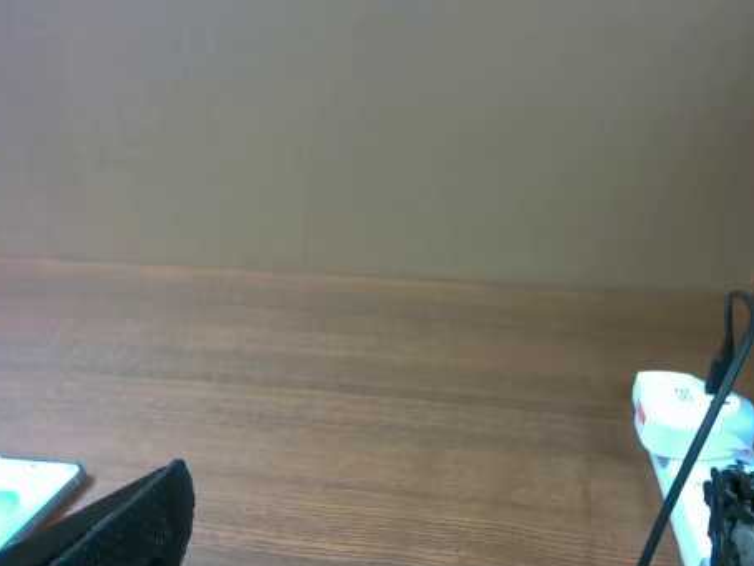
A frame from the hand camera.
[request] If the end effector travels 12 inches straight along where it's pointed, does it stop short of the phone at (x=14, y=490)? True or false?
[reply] False
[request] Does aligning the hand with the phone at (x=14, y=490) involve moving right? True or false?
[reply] False
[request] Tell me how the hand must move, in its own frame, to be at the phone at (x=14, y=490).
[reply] Left: 10.5 inches, down: 6.7 inches and forward: 6.8 inches
